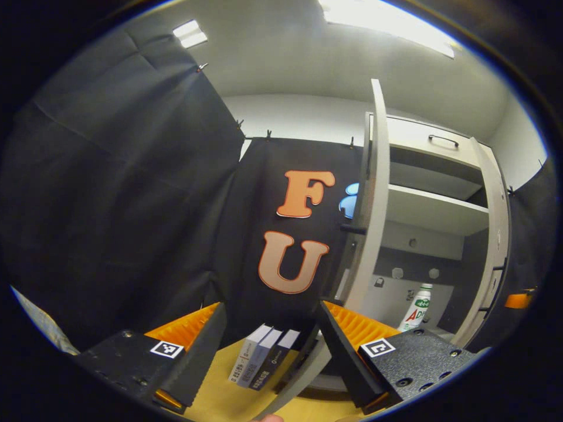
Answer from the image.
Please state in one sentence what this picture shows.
A wide-angle view from a robotic gripper shows an open white cabinet beside a dark fabric backdrop bearing large decorative letters, with a few books below.

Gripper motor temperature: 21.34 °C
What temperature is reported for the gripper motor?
21.34 °C

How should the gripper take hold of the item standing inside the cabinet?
It should grasp the bottle gently around its body and keep it upright.

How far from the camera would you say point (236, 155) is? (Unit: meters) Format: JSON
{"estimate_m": 1.229}

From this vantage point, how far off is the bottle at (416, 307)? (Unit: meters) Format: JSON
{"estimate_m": 0.354}

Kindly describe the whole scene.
The scene is enclosed by black fabric, with large letters F and U displayed on the backdrop and bright lights on the ceiling. On the right, a white cabinet with an open door holds a white bottle with a green cap. In the foreground, two gripper fingers with orange inner surfaces frame several books on a yellowish surface.

